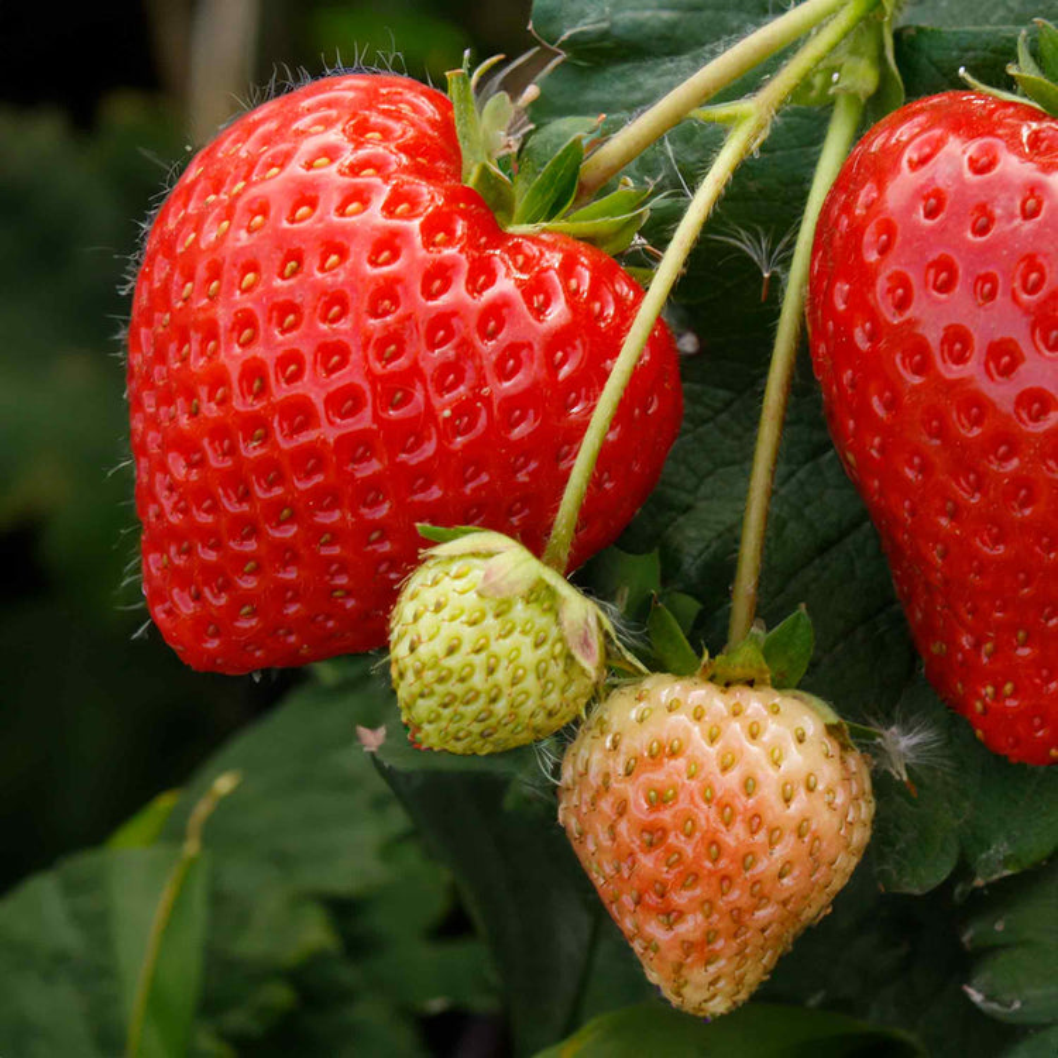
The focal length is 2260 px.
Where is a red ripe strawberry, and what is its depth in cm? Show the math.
Position in the image: (361, 375)
Edges: (188, 663), (450, 105)
Span in the image = sqrt((450 - 188)**2 + (663 - 105)**2) = 616 px
Real span ~ 4.1 cm
Depth = focal length * real span / span in the image = 2260 * 4.1 / 616 = 15.0 cm
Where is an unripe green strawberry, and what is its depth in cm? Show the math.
Position in the image: (714, 828)
Edges: (694, 679), (734, 1006)
Span in the image = sqrt((734 - 694)**2 + (1006 - 679)**2) = 329 px
Real span ~ 2.1 cm
Depth = focal length * real span / span in the image = 2260 * 2.1 / 329 = 14.4 cm
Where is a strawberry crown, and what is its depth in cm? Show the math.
Position in the image: (536, 167)
Edges: (446, 75), (631, 244)
Span in the image = sqrt((631 - 446)**2 + (244 - 75)**2) = 251 px
Real span ~ 1.7 cm
Depth = focal length * real span / span in the image = 2260 * 1.7 / 251 = 15.3 cm
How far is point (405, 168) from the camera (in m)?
0.15
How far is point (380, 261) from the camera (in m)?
0.15
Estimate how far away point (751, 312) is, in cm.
16.7
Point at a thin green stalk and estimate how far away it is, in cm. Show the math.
Position in the image: (783, 373)
Edges: (728, 643), (842, 93)
Span in the image = sqrt((842 - 728)**2 + (643 - 93)**2) = 562 px
Real span ~ 3.6 cm
Depth = focal length * real span / span in the image = 2260 * 3.6 / 562 = 14.5 cm
